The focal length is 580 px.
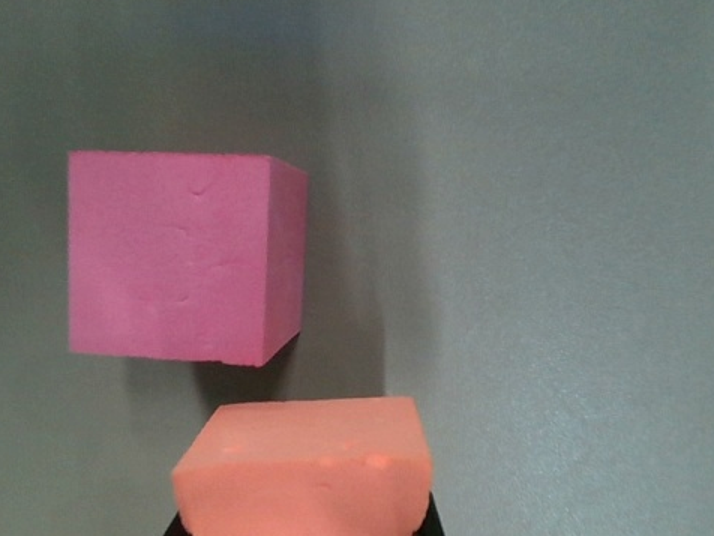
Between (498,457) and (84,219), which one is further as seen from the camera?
(498,457)

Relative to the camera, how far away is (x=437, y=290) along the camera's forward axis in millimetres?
217

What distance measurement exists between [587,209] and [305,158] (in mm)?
104

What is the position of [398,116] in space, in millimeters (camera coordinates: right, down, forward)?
(15, -55, 215)

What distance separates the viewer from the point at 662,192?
8.17 inches

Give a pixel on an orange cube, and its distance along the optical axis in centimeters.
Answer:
[305, 521], 13.3 centimeters

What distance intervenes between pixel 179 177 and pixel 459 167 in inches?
4.05

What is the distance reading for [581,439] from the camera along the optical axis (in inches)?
8.45

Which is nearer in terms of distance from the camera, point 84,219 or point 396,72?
point 84,219

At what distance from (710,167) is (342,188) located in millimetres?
130

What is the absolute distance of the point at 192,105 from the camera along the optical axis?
22.2 cm

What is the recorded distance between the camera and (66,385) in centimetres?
23.4

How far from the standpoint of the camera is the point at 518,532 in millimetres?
219

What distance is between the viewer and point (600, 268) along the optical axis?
0.692ft

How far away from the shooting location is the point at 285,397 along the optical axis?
0.23 metres

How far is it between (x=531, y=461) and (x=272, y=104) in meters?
0.17

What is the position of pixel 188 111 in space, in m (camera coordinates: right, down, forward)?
(-0.064, -0.059, 0.223)
